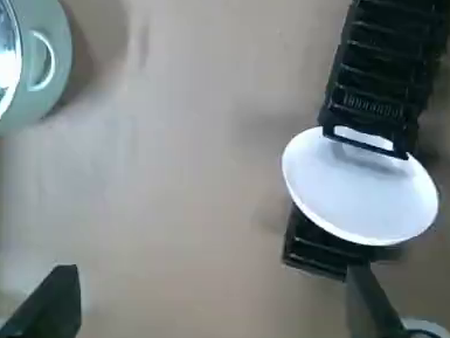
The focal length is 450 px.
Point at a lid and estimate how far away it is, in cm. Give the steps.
Position in the image: (371, 198)
Edges: (283, 169), (436, 215)
Size in the image = √((436 - 283)² + (215 - 169)²) = 160 px
Real size ≈ 17.5 cm
Depth = focal length · real size / size in the image = 450 · 17.5 / 160 = 49.2 cm
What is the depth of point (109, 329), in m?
0.721
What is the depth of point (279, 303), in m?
0.669
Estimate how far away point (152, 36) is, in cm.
63.8
